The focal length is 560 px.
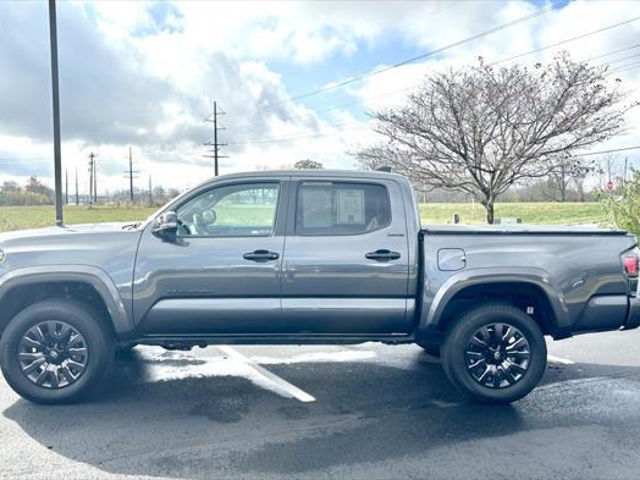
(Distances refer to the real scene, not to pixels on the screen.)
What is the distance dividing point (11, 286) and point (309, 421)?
8.49 ft

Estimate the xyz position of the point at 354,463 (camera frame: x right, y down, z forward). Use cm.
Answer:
(22, 142, 358)

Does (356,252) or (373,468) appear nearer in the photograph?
(373,468)

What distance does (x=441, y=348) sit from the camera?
15.8ft

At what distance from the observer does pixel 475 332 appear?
472 centimetres

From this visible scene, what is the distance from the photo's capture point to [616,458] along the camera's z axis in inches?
148

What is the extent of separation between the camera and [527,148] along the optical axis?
17204mm

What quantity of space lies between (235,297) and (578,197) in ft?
177

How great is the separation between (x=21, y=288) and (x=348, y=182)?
112 inches

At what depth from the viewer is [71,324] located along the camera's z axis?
4.50m

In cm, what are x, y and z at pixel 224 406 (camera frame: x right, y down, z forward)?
(-79, 136, 459)

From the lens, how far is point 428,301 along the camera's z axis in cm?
462

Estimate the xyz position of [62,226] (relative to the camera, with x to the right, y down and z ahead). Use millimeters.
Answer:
(-2397, -125, 5174)

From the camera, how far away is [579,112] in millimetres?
16800

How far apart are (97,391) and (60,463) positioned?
53.8 inches

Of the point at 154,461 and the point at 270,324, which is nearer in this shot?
the point at 154,461

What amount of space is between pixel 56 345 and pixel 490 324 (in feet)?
11.8

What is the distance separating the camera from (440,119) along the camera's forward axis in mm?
17234

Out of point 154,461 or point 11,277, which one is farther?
point 11,277

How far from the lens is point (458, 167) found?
1753cm

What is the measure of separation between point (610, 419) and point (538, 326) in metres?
0.88
